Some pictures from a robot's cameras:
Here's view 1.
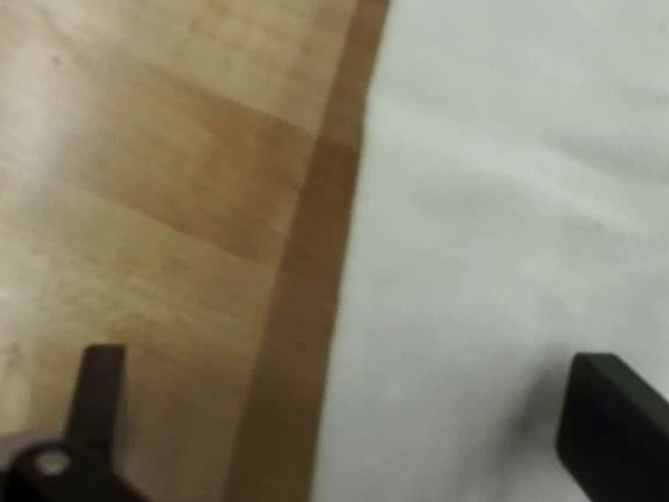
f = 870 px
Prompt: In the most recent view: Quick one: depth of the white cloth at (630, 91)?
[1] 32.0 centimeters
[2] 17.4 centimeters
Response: [2]

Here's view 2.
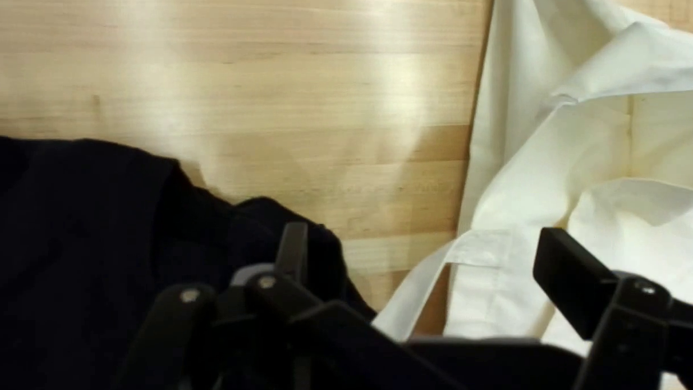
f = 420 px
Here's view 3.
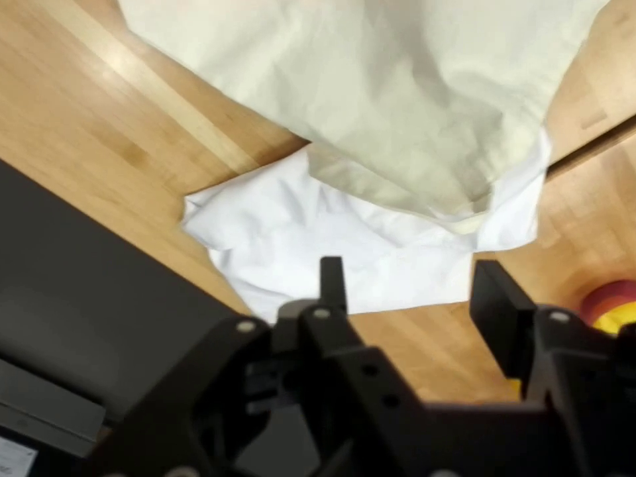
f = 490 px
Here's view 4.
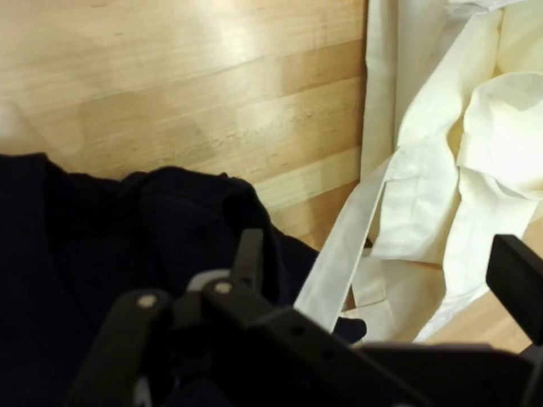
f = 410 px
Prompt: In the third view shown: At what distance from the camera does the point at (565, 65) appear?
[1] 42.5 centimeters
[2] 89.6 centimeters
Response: [1]

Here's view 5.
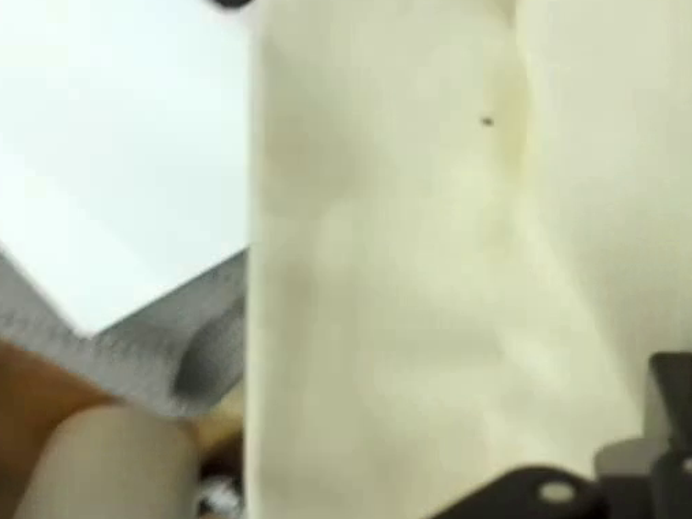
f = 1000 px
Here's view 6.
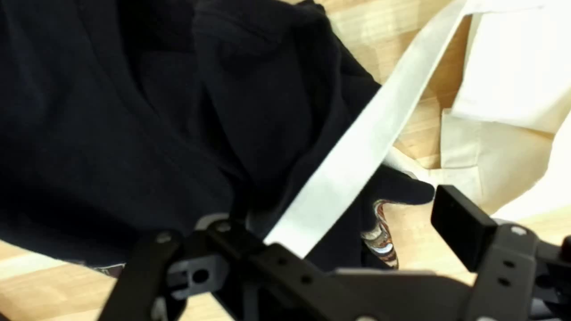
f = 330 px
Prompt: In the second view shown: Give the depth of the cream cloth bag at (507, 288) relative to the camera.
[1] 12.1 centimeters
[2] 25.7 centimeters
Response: [2]

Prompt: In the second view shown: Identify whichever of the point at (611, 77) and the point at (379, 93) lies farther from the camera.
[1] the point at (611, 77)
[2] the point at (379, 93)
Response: [2]

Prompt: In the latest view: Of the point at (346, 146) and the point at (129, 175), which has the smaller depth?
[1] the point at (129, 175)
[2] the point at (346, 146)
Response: [2]

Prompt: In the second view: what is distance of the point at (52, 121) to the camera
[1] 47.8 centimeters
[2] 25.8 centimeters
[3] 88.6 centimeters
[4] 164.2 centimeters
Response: [2]

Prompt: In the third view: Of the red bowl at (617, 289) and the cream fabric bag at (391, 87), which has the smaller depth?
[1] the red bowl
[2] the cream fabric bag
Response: [2]

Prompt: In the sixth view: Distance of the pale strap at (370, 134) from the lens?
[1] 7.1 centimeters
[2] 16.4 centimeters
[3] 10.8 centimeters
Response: [2]

